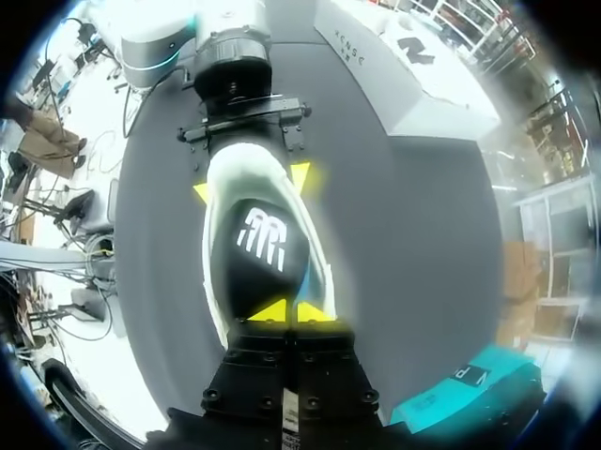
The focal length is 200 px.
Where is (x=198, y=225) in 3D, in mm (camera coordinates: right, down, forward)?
(-110, -2, 209)

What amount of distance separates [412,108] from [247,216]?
0.23 meters

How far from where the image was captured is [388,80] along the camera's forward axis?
0.19 m

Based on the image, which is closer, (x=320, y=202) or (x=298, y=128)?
(x=298, y=128)

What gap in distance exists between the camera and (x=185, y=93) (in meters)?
0.23

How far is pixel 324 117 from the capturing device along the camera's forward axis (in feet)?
0.79

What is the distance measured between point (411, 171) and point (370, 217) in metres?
0.10

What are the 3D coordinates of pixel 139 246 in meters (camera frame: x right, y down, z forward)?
(-0.201, 0.024, 0.200)

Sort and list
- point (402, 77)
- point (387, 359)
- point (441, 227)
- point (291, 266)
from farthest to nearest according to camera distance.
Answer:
point (441, 227) > point (387, 359) > point (402, 77) > point (291, 266)

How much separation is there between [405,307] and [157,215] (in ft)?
1.11

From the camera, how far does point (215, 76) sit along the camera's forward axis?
11.2cm

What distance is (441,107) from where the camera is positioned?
17.1 cm

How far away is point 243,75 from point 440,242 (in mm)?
311

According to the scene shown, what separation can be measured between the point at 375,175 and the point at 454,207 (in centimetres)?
15.6

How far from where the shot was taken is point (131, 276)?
19.3cm

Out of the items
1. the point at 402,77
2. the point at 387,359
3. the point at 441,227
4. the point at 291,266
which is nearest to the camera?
the point at 291,266

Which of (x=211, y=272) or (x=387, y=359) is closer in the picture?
(x=211, y=272)

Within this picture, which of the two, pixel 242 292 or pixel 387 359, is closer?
pixel 242 292

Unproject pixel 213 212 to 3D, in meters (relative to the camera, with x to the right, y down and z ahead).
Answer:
(-0.052, -0.010, 0.121)

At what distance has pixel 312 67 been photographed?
257mm

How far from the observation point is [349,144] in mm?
237

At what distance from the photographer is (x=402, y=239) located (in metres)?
0.23

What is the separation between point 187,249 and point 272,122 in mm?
177
